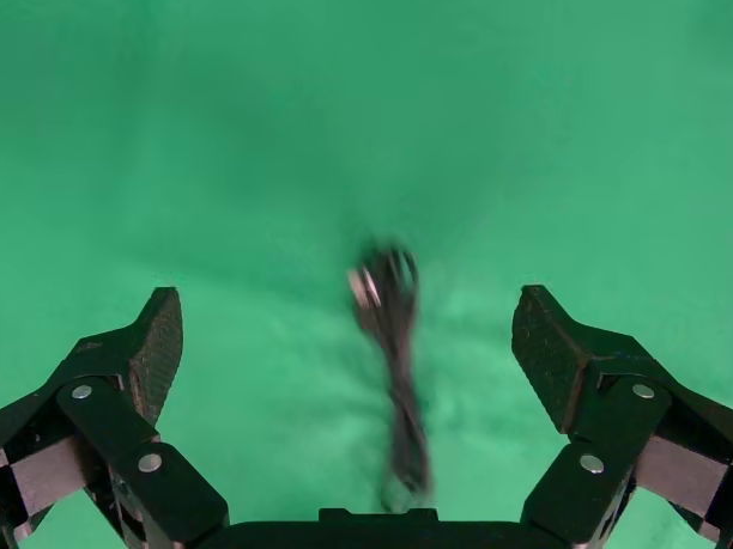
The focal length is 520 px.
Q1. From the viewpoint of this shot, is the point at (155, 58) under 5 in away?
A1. Nope.

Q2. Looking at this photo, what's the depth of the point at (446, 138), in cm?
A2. Roughly 23.7 cm.

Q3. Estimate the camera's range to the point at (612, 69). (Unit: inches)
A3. Roughly 9.4 in.

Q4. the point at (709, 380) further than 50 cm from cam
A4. Nope.

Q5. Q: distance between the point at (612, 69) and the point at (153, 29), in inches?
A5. Roughly 7.7 in.

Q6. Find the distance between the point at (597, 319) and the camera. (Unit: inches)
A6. Roughly 10.5 in.

